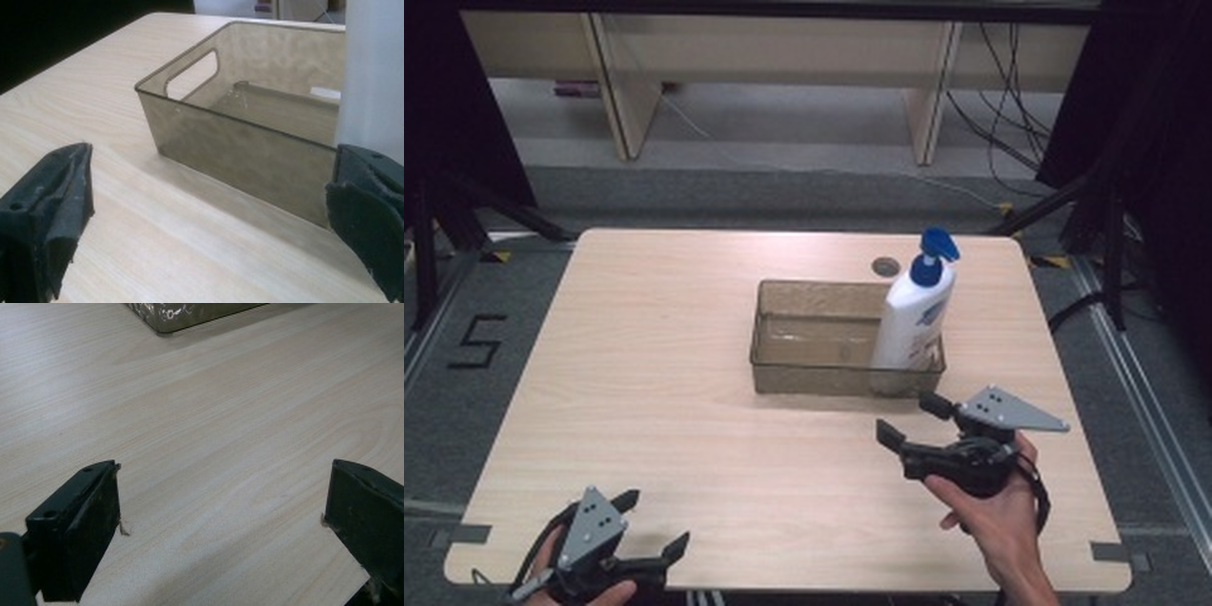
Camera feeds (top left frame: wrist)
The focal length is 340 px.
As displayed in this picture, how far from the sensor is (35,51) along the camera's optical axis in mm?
1292

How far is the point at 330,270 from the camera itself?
228 mm

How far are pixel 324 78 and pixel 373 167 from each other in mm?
281

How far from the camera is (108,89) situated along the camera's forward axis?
0.468 metres

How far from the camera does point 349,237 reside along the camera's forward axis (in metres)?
0.094

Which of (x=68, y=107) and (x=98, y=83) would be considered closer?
(x=68, y=107)

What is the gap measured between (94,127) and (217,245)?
223 mm

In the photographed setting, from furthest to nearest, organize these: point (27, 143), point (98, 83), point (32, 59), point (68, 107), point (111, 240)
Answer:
point (32, 59)
point (98, 83)
point (68, 107)
point (27, 143)
point (111, 240)

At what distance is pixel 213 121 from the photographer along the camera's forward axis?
24.8 cm

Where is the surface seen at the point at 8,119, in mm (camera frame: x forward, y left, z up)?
(452, 266, 43)

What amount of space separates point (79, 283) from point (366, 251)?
0.718 ft

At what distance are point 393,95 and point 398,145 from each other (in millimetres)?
29

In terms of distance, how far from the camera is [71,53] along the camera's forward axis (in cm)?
141.9

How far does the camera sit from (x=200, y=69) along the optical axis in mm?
463

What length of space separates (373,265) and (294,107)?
0.291 metres

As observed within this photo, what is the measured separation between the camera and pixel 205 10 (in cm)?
244.4

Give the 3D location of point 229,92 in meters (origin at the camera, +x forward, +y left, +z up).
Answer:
(0.403, -0.031, 0.069)

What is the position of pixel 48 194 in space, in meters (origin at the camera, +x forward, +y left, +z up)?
(0.072, 0.033, -0.009)

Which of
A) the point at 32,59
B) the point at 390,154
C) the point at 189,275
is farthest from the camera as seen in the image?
the point at 32,59

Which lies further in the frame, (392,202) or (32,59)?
(32,59)

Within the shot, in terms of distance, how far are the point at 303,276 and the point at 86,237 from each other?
0.169 m

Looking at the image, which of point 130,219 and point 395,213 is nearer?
point 395,213

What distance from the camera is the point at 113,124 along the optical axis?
1.308 feet
